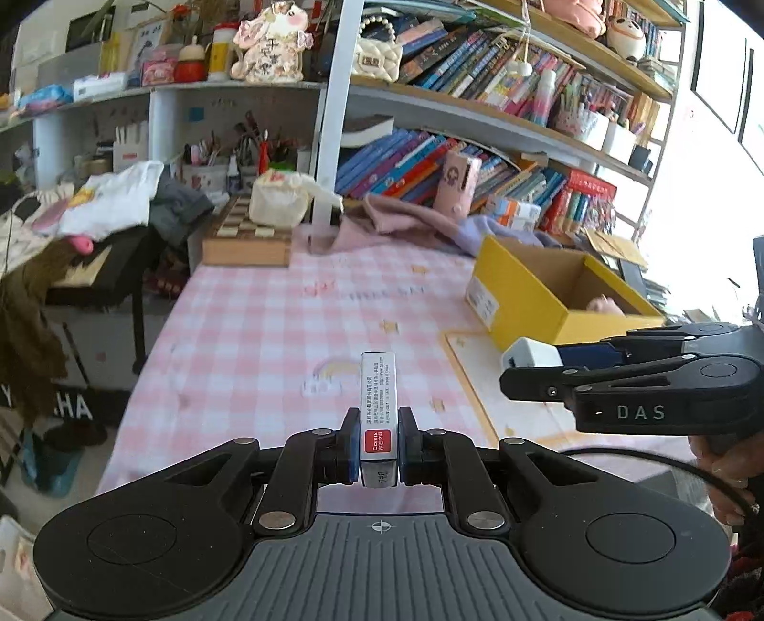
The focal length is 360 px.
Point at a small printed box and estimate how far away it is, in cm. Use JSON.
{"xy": [377, 365], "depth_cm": 14.0}
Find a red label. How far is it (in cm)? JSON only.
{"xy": [377, 441], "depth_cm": 11.2}
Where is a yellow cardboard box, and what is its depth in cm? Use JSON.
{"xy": [531, 292], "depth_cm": 40.5}
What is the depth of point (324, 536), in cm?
5.6
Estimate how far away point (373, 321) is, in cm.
47.3
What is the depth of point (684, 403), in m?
0.090
